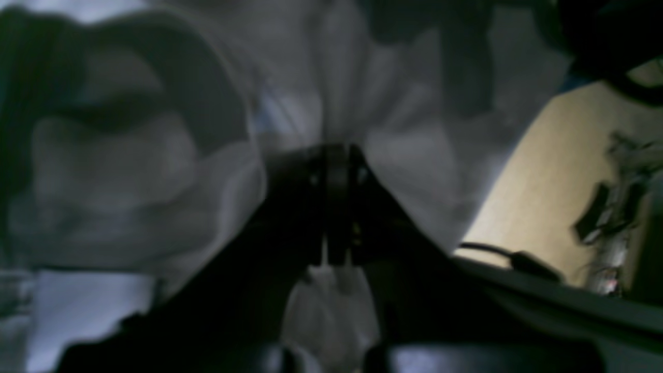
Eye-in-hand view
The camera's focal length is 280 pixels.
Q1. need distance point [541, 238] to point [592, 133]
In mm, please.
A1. 603 mm

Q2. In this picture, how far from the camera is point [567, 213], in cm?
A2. 130.1 cm

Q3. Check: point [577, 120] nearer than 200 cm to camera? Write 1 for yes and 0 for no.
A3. 1

